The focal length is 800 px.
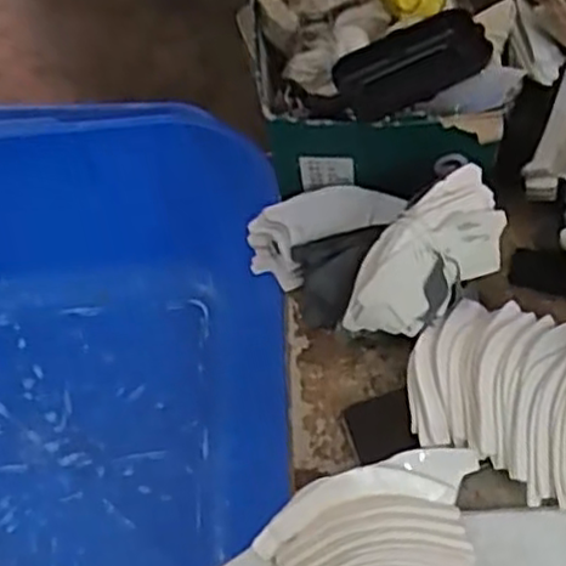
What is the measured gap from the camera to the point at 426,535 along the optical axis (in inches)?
19.27

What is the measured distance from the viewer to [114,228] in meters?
0.920

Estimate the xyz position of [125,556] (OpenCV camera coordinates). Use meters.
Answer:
(-0.156, 0.275, 0.803)

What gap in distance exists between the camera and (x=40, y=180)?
903 millimetres

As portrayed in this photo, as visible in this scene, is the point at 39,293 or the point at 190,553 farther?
the point at 39,293

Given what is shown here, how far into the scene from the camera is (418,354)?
21.80 inches

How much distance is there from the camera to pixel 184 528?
0.807 meters

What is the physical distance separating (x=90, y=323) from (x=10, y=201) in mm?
150

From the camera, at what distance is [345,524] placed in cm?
49.3

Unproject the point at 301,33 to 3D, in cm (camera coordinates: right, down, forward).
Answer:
(1.9, -18.7, 66.2)

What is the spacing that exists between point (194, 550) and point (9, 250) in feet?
1.268

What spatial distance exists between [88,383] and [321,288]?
412 mm

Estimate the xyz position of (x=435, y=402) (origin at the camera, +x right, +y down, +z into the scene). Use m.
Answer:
(0.104, 0.082, 0.536)

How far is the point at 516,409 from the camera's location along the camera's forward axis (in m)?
0.518

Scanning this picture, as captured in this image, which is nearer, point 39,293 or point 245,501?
point 245,501

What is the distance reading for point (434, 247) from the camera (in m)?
0.548

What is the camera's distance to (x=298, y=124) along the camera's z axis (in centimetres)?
60.9

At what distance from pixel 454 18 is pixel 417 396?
0.910 feet

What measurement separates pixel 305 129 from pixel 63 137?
35.2 centimetres

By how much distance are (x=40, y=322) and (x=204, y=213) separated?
0.236 metres
